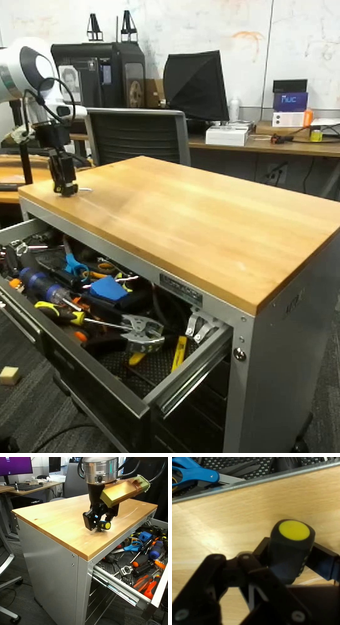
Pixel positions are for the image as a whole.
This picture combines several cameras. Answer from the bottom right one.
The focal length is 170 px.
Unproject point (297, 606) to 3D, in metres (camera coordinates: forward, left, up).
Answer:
(0.071, -0.017, -0.027)

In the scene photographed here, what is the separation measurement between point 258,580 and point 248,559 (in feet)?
0.096

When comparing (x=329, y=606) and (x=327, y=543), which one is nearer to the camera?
(x=329, y=606)

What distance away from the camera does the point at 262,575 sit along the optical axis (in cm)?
9.3

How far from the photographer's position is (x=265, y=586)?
8.4 cm

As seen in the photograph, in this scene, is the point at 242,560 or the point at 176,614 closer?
the point at 176,614

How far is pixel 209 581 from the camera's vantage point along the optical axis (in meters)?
0.095

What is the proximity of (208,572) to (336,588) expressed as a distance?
72 mm

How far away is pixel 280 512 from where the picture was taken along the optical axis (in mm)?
149

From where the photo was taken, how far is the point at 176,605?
79 millimetres

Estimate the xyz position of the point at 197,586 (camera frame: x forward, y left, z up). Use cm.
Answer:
(9.1, 3.1, -2.4)

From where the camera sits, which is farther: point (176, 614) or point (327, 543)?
point (327, 543)

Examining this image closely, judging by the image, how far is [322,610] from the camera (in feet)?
0.254

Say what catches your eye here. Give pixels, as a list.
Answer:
- blue scissors (200, 474)

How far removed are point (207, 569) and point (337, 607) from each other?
0.241 feet

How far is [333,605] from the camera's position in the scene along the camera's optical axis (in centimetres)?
8.0

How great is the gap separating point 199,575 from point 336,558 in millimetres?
95

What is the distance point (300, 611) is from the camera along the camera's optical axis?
0.069 m
